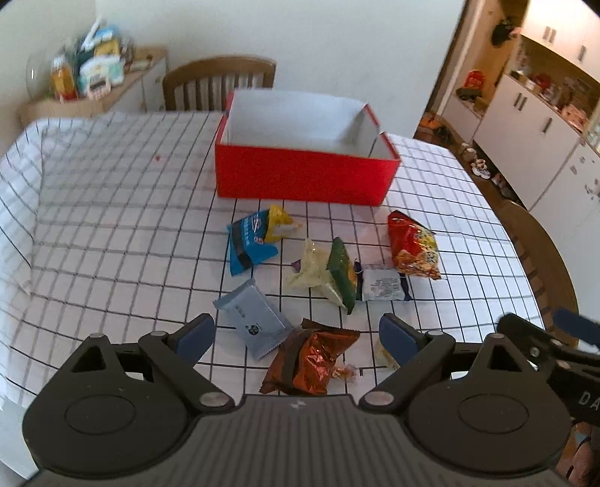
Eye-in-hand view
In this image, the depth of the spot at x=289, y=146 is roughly 21.7 in.
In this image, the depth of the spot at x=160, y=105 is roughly 37.7 in.
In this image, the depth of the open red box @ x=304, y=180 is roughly 16.4 in.
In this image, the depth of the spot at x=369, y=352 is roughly 12.7 in.
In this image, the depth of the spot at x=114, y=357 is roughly 2.7 in.
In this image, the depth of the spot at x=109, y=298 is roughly 12.0 in.
